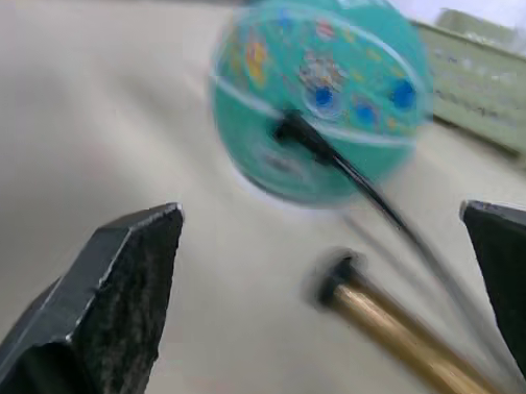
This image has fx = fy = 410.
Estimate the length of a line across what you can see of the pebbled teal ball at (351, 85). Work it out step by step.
Physical size: about 15.2 cm
Opposite edges: (213, 114), (428, 70)
Size in pixels = sqrt((428 - 213)^2 + (114 - 70)^2) = 219 px
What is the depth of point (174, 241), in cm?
9.5
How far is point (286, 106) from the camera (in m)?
0.261
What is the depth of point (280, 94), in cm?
26.0
